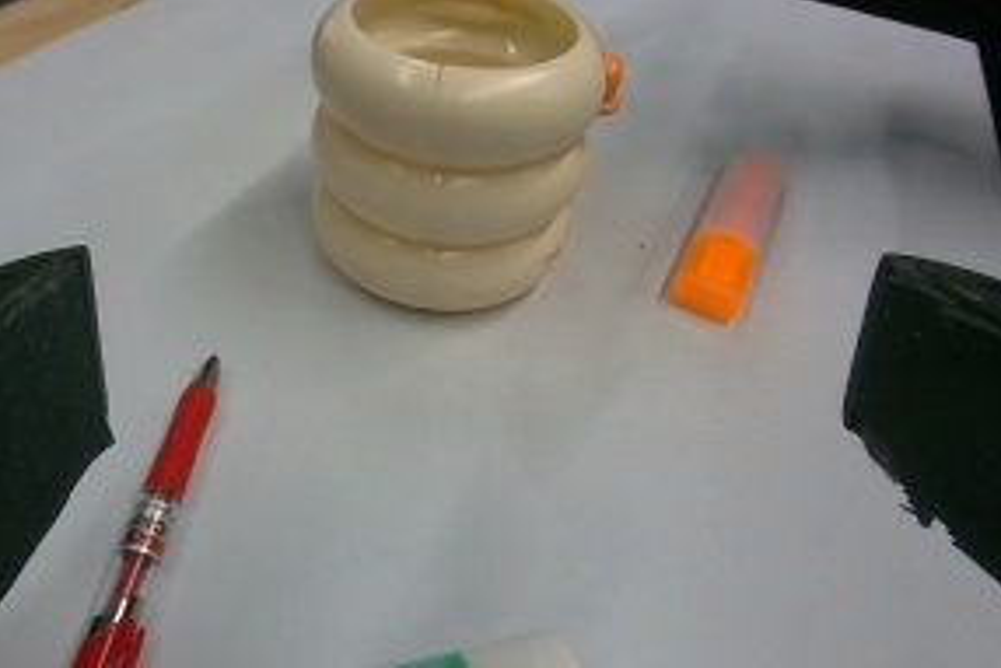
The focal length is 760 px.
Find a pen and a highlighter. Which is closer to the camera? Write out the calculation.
Pen: at (110, 620), depth ≈ 18.7 cm
Highlighter: at (715, 274), depth ≈ 29.5 cm
Depths: 18.7 < 29.5
Closer to the camera: pen
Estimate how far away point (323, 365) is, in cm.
26.7
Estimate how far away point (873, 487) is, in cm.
24.4
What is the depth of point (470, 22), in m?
0.295
